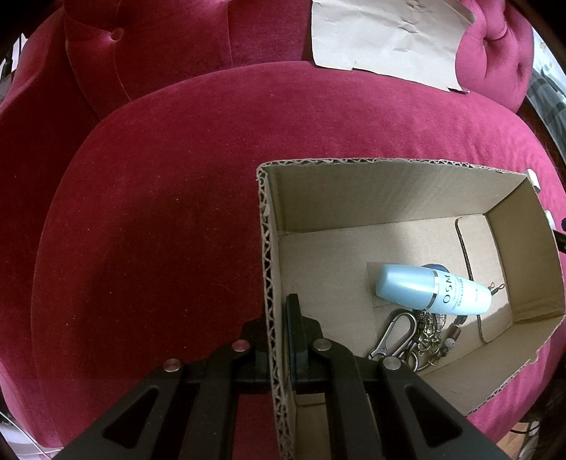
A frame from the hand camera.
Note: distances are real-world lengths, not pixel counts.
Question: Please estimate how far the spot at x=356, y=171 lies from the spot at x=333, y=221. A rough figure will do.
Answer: 46 millimeters or so.

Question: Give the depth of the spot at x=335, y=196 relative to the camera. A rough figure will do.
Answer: The depth is 110 millimeters.

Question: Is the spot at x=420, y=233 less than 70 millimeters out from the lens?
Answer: no

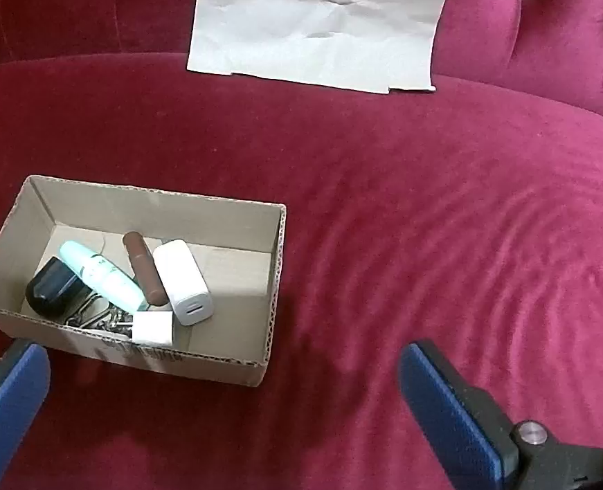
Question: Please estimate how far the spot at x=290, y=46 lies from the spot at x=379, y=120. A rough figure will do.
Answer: 142 millimeters or so.

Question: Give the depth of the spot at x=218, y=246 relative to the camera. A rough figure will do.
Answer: The depth is 347 millimeters.

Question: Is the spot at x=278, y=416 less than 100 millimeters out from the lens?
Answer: no

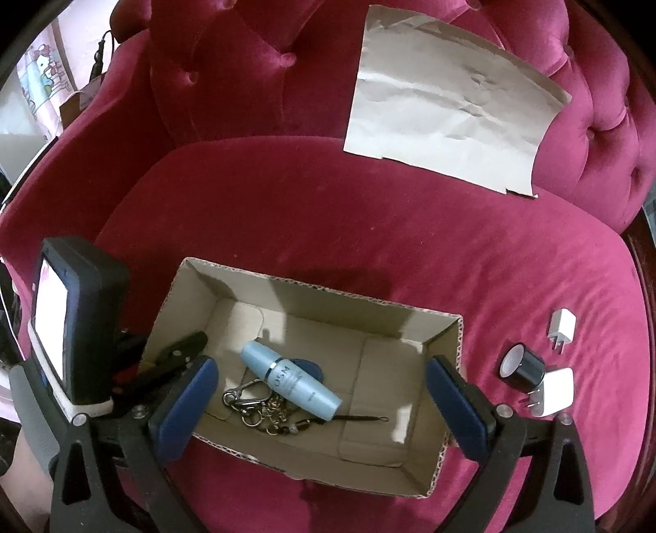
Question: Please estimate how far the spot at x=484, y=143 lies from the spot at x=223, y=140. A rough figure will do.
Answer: 428 millimeters or so.

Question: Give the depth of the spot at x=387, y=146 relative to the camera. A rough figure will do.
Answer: The depth is 300 millimeters.

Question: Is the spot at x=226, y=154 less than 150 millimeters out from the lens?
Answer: no

